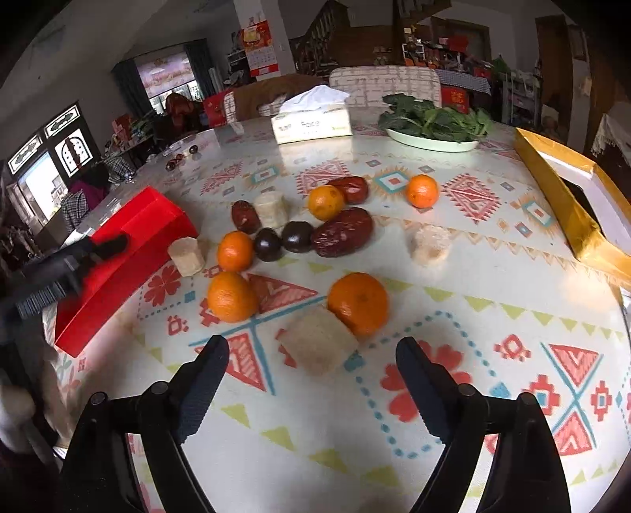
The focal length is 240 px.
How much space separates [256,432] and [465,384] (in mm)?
112

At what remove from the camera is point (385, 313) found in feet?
0.430

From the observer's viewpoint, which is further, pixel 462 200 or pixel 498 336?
pixel 462 200

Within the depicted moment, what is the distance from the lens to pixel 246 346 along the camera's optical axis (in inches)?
6.12

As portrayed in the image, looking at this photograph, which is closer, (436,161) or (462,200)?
(462,200)

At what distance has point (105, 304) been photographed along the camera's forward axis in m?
0.189

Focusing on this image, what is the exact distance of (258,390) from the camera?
133mm

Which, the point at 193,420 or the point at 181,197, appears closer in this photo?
the point at 193,420

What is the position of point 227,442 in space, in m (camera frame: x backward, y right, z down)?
(-0.112, -0.050, 0.101)

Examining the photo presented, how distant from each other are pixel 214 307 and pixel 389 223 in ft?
0.526

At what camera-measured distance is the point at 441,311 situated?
142 mm

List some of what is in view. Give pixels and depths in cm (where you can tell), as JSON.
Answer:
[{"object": "tissue box", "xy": [312, 124], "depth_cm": 36.8}, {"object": "red box", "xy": [125, 257]}, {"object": "lone small orange", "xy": [422, 190], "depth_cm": 19.2}, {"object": "big wrinkled red date", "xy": [342, 232], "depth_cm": 17.3}, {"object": "large orange", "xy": [358, 302], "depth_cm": 12.7}, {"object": "patterned tablecloth", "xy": [454, 312], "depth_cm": 13.9}]

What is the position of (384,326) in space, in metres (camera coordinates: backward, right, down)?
(-0.146, 0.046, 0.034)

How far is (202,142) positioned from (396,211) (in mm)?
689

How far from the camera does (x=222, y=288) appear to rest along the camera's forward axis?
148mm

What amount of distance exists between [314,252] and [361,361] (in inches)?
3.95

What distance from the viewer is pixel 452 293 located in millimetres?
149

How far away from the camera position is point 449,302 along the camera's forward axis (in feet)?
0.476
